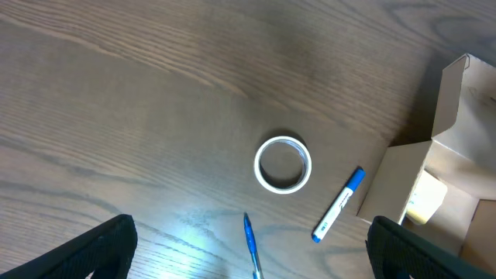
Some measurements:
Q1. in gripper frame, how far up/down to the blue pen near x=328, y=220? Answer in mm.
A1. In the gripper frame, the vertical correction needed to align with the blue pen near x=328, y=220 is 221 mm down.

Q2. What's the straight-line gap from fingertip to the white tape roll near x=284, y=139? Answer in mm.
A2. The fingertips are 322 mm from the white tape roll near x=284, y=139.

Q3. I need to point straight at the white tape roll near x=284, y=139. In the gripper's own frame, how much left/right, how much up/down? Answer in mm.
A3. To center the white tape roll near x=284, y=139 on the tool axis, the gripper moves 57 mm right and 108 mm down.

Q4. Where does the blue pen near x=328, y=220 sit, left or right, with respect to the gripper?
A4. Right for the blue pen near x=328, y=220.

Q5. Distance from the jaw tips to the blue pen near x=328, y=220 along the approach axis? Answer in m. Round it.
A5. 0.23 m along the approach axis.

